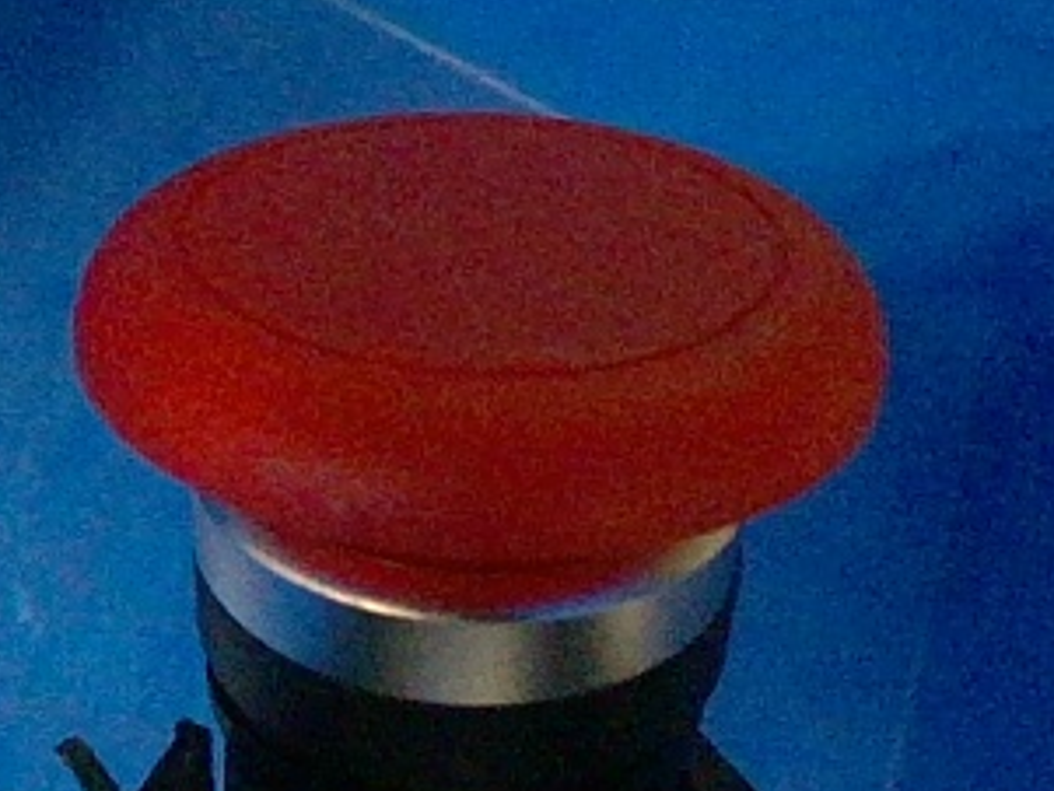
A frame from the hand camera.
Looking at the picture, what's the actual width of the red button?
40 mm.

